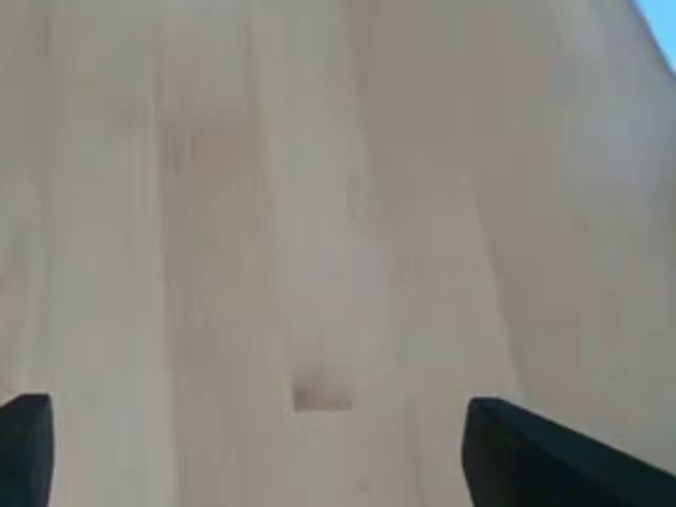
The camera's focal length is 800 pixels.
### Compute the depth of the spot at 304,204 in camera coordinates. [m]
0.344 m.

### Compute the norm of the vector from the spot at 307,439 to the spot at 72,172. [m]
0.142 m.

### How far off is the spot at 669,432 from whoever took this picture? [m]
0.350 m.

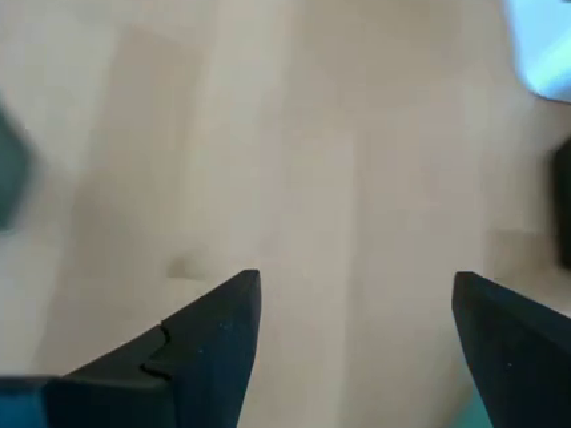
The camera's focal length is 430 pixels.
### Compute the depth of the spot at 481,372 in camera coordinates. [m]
0.089 m.

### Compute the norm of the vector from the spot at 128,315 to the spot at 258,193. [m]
0.087 m.

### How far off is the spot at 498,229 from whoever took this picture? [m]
0.272 m.

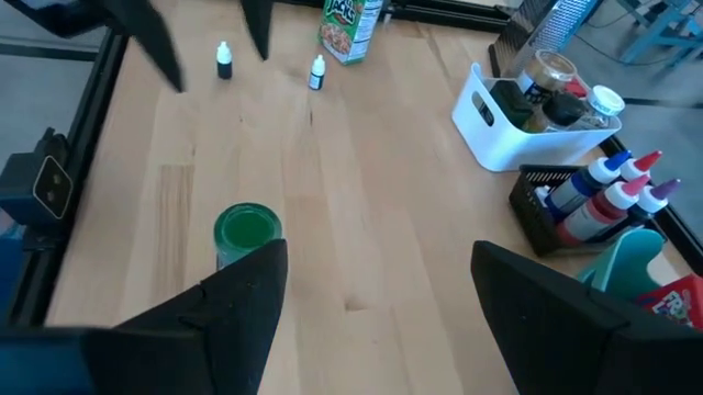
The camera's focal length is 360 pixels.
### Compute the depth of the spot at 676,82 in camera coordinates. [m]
2.902 m.

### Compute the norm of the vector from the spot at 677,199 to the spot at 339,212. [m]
2.428 m.

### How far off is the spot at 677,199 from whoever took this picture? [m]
1.978 m.

